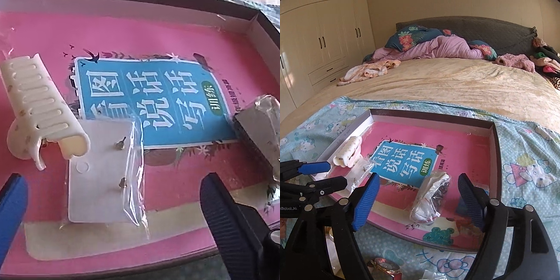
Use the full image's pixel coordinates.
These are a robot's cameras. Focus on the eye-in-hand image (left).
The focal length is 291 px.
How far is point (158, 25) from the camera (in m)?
0.28
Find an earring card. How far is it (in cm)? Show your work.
Pixel: (103, 174)
Edge pixels: (69, 169), (143, 171)
Size in pixels = √((143 − 69)² + (171 − 169)²) = 74 px
True size ≈ 4.1 cm
Distance from the camera = focal length × true size / size in pixels = 291 × 4.1 / 74 = 16.1 cm
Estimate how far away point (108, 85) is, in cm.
21.3
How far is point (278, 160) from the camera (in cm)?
17.3
